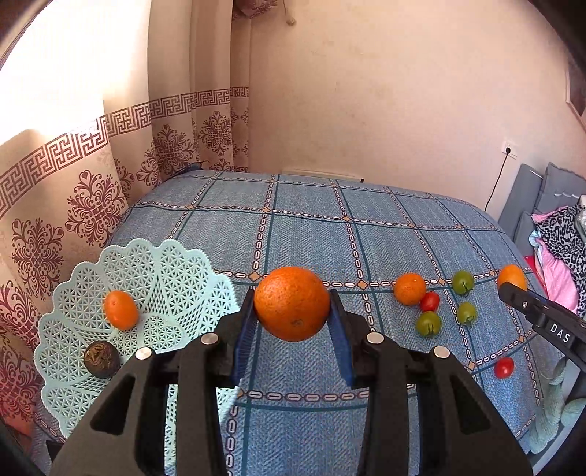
Q1. With the gripper opened to 80 mm, will the orange seen at (292, 300) fit between the fingers?
[A] Yes
[B] No
A1. [A]

Q2. Between the blue checked cloth seen at (297, 420) and the orange seen at (292, 300), what's the distance?
[A] 252 mm
[B] 124 mm
A2. [B]

Q3. Which has the larger depth value, the pale blue lattice basket seen at (182, 300) or the blue checked cloth seen at (297, 420)?
[A] the blue checked cloth
[B] the pale blue lattice basket
A3. [B]

Q4. The pale blue lattice basket seen at (182, 300) from the red tomato seen at (430, 303), distance?
[A] 78 mm
[B] 144 mm
[C] 267 mm
[D] 42 mm
A4. [C]

